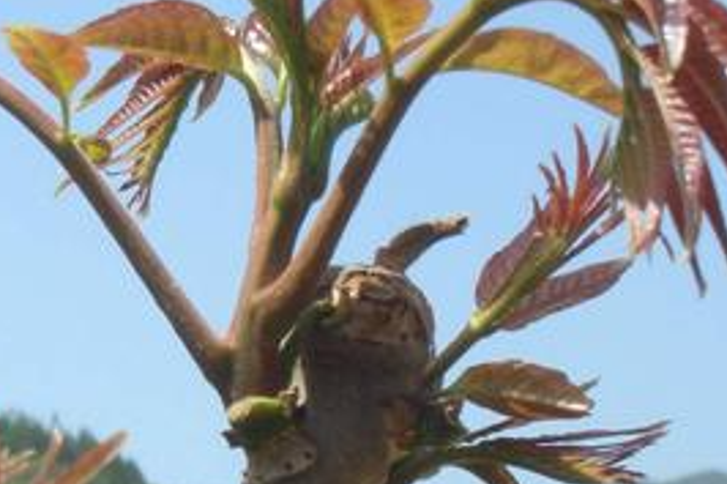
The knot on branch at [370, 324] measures 28 mm across.
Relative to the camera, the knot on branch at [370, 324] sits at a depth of 614 mm.
